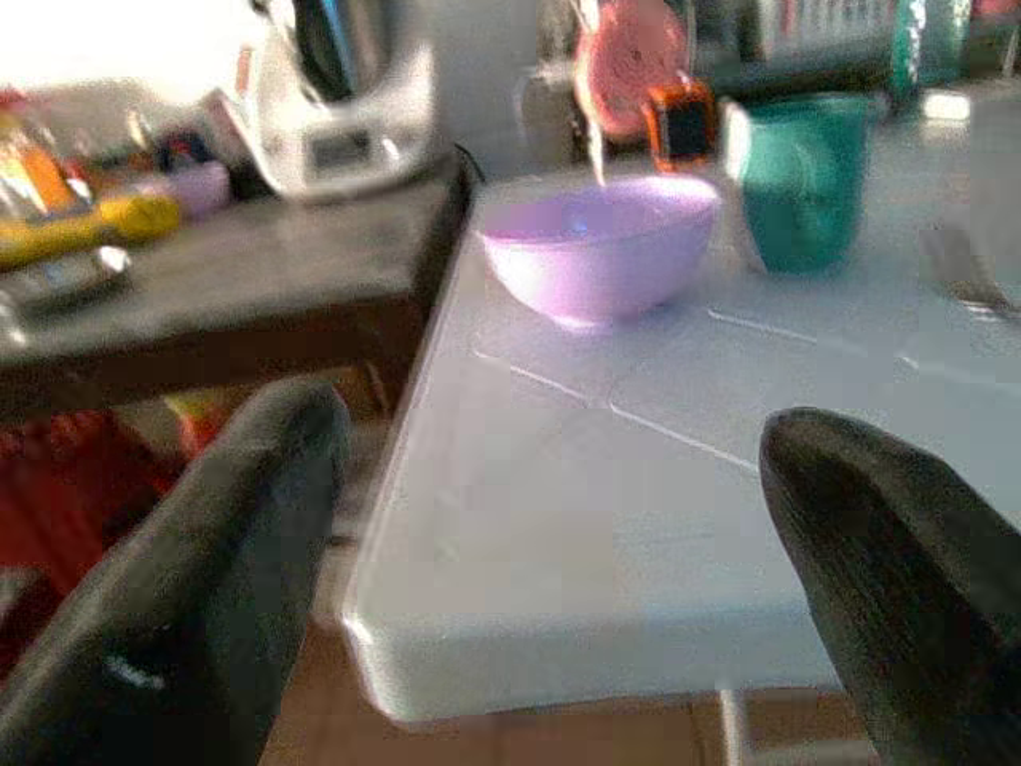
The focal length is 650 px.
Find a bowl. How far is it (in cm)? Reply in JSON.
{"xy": [597, 249], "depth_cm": 32.1}
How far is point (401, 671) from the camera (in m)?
0.201
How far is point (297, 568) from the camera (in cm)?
8.0
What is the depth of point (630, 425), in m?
0.280
